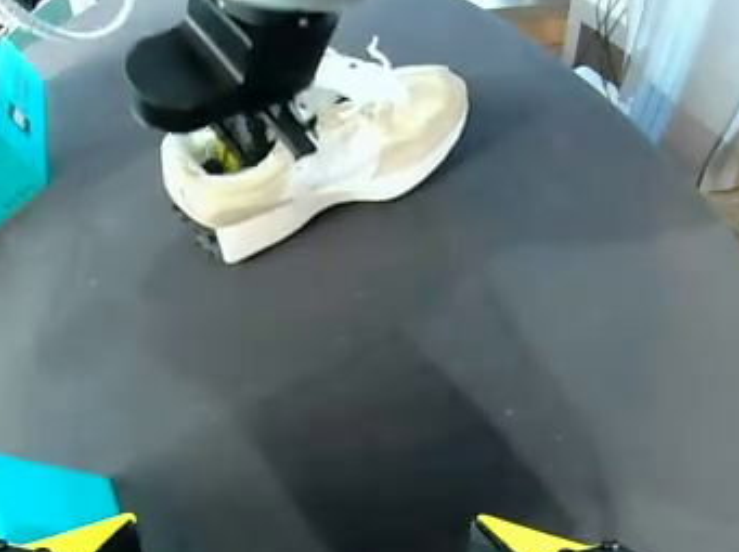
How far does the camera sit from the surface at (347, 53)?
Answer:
53 centimetres.
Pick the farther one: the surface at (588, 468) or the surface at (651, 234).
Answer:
The surface at (651, 234).
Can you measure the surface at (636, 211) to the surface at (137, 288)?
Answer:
49 centimetres.
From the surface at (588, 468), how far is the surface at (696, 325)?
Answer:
17 centimetres.
